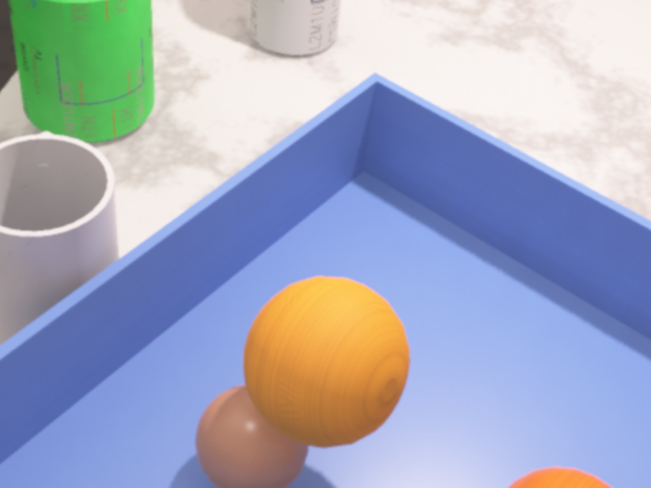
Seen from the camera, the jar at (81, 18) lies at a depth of 65 centimeters.
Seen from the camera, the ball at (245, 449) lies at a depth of 52 centimeters.
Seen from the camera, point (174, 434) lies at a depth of 57 centimeters.
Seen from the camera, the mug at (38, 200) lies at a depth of 59 centimeters.
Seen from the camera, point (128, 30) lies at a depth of 67 centimeters.
